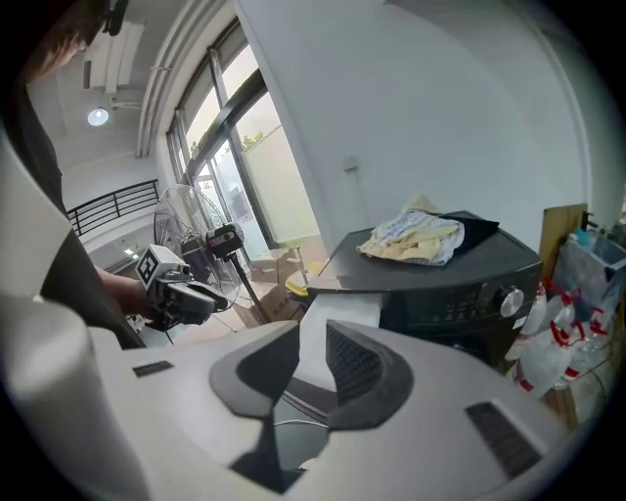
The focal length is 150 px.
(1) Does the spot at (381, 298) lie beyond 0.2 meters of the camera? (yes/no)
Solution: Yes
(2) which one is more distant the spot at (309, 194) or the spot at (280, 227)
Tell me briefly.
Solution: Looks like the spot at (280, 227).
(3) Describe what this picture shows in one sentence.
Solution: A wide-angle view past a gripper's dark jaws shows a black front-panelled machine with crumpled cloth on top, a person holding another device on the left, a standing fan by tall windows, and bottles with red tops on the right.
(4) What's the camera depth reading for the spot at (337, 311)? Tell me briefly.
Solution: 0.334 meters.
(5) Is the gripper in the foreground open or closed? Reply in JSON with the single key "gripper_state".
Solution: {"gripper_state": "open"}
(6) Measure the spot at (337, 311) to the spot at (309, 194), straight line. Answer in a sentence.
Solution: They're about 0.945 meters apart.
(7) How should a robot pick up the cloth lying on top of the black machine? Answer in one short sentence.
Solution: Pinch a raised fold of the fabric gently and lift it straight up.
